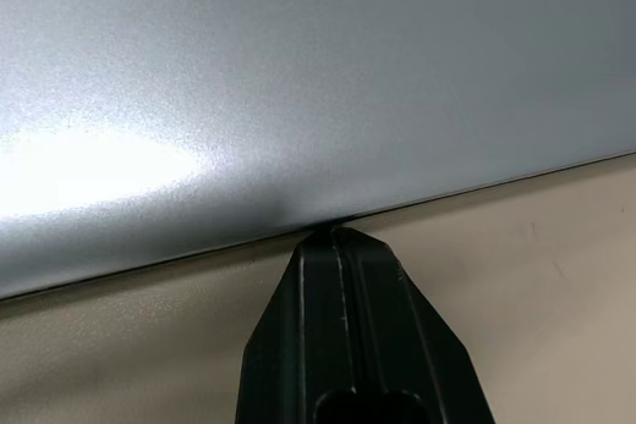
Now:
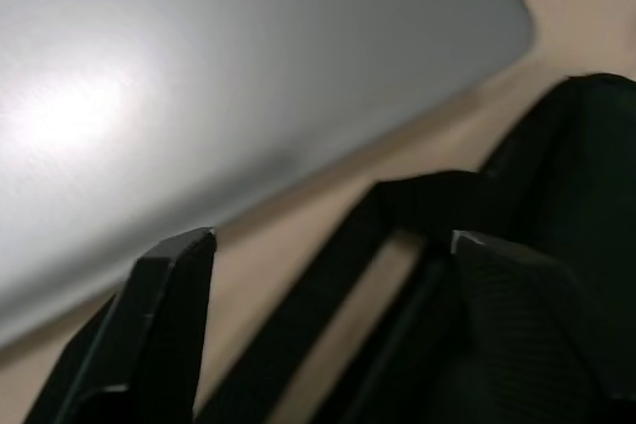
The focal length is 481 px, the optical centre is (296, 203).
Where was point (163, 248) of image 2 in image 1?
on the gripper
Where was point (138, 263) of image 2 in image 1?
on the gripper
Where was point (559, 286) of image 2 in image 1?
on the gripper
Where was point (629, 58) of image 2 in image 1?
out of view
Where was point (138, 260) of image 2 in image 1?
on the gripper
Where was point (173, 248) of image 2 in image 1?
on the gripper
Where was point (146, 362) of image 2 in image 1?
on the gripper
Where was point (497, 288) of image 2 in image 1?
on the gripper
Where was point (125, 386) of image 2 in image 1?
on the gripper
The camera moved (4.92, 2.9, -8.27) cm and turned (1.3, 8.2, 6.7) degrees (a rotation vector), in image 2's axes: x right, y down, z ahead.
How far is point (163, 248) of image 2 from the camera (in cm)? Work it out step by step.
Same point in image 1: it moves with the camera, so can't triangulate
Depth by eye ≈ 8.2 cm
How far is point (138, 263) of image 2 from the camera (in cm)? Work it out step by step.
Same point in image 1: it moves with the camera, so can't triangulate
Depth by eye ≈ 7.5 cm
